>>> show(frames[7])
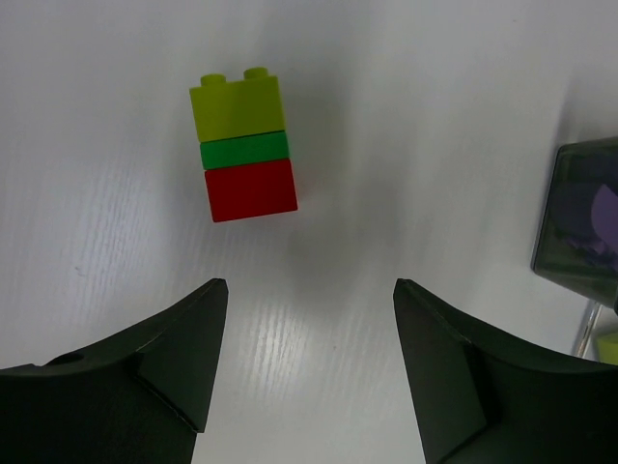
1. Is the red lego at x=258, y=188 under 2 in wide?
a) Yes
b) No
a)
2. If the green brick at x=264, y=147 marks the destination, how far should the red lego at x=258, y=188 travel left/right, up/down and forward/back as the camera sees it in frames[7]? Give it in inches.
right 0.1 in, then up 0.6 in, then back 0.1 in
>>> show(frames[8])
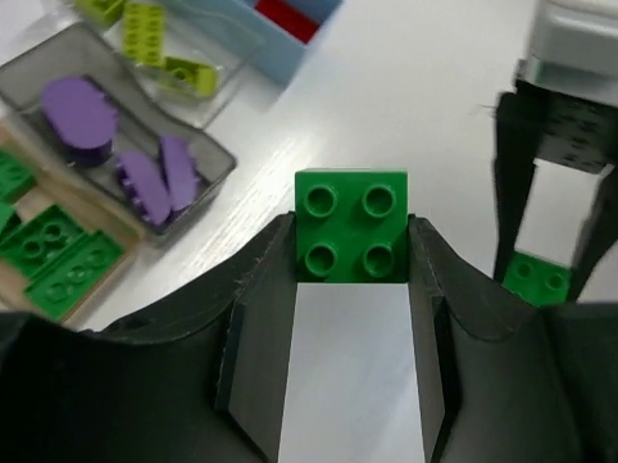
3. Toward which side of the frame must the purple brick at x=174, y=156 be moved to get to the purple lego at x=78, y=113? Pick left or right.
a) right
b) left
b)
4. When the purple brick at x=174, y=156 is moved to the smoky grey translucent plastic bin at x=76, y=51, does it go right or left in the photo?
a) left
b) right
a)
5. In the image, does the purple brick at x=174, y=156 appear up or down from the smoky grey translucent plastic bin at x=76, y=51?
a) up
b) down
b)
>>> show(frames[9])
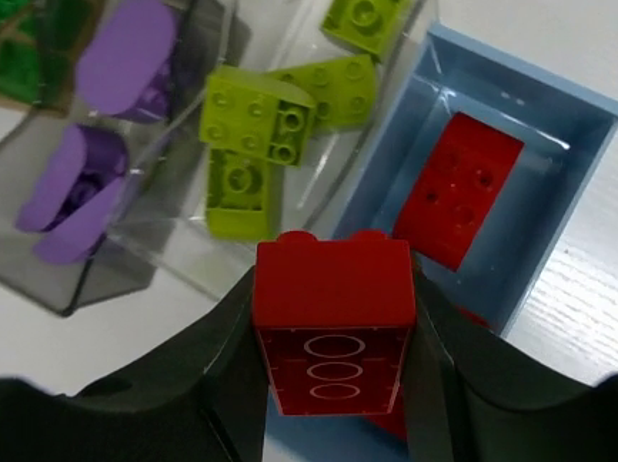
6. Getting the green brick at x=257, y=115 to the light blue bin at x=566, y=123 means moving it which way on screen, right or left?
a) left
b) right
b)
